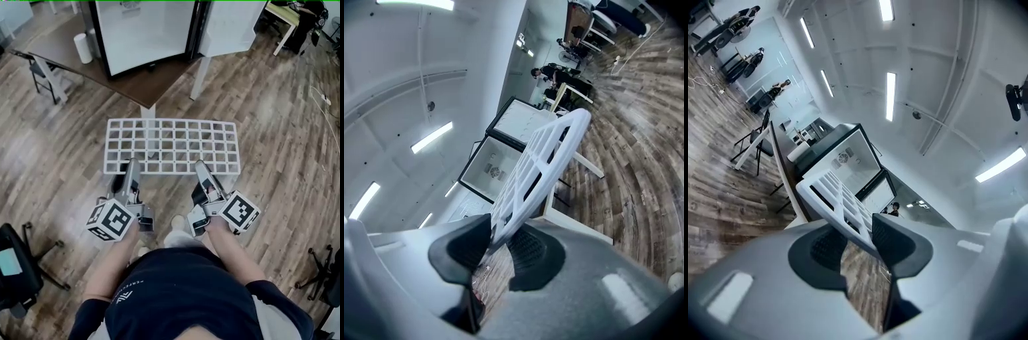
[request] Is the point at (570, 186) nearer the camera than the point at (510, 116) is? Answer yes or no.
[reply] no
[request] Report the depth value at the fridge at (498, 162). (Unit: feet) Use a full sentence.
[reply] In camera coordinates, the fridge at (498, 162) has a depth of 2.8 feet.
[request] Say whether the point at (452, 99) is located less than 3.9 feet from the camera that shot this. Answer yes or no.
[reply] no
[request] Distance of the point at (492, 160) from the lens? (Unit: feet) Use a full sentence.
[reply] The point at (492, 160) sits 2.8 feet from the camera.
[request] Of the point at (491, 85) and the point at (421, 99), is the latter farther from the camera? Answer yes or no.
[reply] no
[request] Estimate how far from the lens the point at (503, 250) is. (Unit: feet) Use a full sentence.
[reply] The z-distance from the camera to the point at (503, 250) is 7.6 feet.
